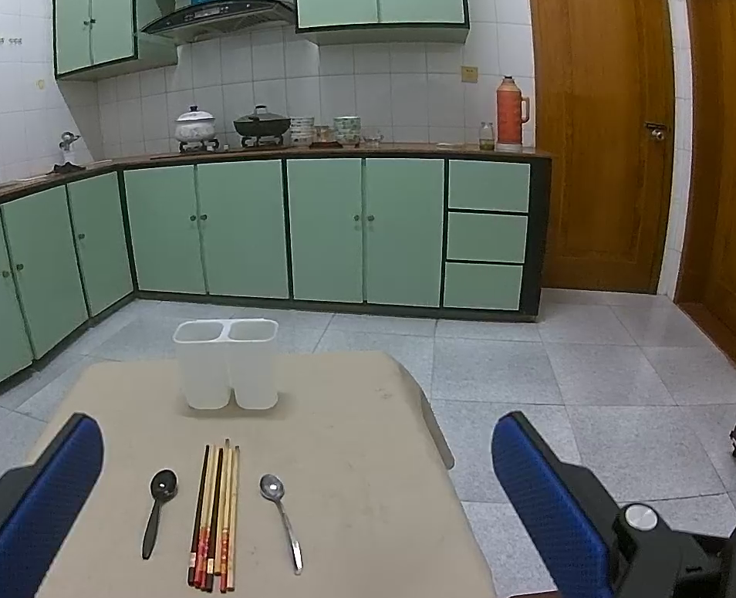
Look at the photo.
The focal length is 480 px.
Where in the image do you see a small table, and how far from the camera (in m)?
(359, 555), 0.45 m
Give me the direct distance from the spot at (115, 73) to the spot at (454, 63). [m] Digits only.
2.05
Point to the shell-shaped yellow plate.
not in frame
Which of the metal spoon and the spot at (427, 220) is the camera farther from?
spot at (427, 220)
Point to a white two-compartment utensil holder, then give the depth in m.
(227, 363), 0.66 m
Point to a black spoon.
(163, 484)
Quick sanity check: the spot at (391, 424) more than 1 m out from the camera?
no
